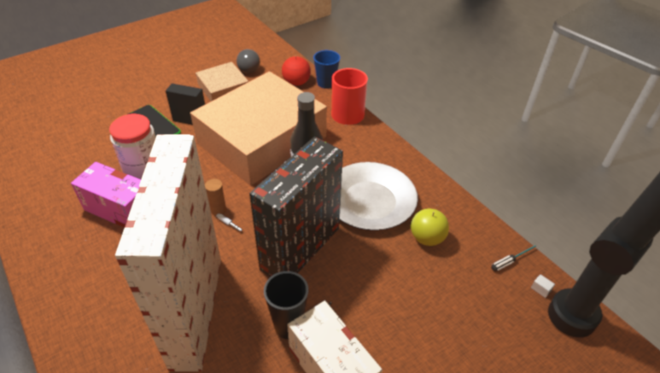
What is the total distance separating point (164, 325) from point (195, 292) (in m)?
0.068

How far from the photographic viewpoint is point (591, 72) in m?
2.587

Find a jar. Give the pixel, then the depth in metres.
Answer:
(132, 142), 0.943 metres

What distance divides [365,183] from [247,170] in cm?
24.1

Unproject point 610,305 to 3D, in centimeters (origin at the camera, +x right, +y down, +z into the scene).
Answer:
(88.8, 37.8, 166.2)

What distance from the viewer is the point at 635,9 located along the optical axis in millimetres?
2071

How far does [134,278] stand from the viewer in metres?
0.606

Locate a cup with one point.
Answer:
[285,295]

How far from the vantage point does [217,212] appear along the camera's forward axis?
39.15 inches

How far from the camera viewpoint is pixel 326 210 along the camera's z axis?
2.938 ft

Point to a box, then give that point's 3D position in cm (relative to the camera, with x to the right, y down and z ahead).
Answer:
(183, 101), at (-32.4, -18.8, 114.6)

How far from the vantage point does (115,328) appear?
32.72 inches

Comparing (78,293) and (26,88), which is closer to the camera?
(78,293)

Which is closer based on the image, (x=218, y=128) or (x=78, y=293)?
(x=78, y=293)

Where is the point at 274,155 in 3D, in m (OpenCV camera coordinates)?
(-0.114, -0.063, 1.066)

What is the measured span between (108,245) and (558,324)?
2.595ft

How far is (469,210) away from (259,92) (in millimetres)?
510

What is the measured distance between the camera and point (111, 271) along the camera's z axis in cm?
90.8

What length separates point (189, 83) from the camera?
1.308 m

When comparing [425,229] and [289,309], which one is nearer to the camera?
[289,309]
